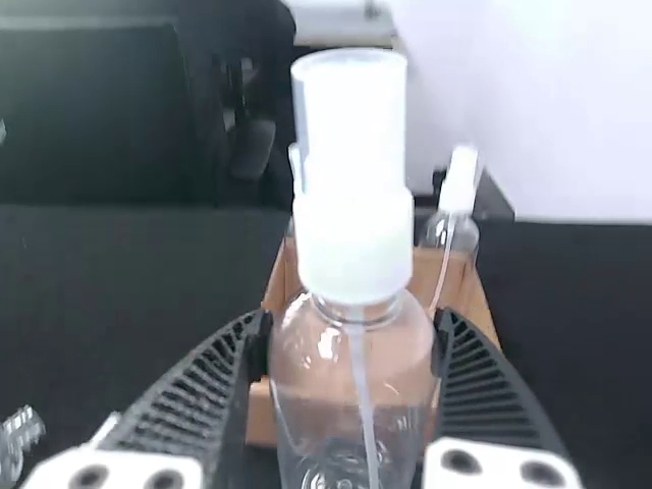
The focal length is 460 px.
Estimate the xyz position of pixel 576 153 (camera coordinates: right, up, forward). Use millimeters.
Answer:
(469, 160, 851)

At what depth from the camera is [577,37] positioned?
2.669ft

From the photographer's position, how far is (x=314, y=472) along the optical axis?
12.4cm

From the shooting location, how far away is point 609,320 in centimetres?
37.6

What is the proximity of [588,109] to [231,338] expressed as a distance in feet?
2.877

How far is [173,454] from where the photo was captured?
0.080 m

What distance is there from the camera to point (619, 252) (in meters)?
0.440

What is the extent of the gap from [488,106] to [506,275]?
932mm

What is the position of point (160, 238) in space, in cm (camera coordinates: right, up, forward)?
(-15.2, 0.1, 44.1)

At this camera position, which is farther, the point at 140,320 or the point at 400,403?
the point at 140,320

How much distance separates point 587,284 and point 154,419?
415 mm

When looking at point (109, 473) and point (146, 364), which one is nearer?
point (109, 473)

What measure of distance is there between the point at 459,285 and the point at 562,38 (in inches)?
28.88

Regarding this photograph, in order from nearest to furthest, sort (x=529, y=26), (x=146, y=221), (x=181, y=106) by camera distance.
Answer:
1. (x=146, y=221)
2. (x=181, y=106)
3. (x=529, y=26)

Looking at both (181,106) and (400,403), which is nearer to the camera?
(400,403)

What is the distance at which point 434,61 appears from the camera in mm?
1450

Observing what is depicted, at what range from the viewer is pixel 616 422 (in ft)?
1.005

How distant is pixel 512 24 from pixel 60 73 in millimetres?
932

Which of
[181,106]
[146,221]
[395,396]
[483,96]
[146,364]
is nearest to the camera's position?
[395,396]

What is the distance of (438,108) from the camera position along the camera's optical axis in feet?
5.033

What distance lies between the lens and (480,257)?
439 mm

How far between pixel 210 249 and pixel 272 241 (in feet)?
0.190

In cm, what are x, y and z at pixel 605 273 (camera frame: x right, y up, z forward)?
(25.6, -3.0, 41.7)
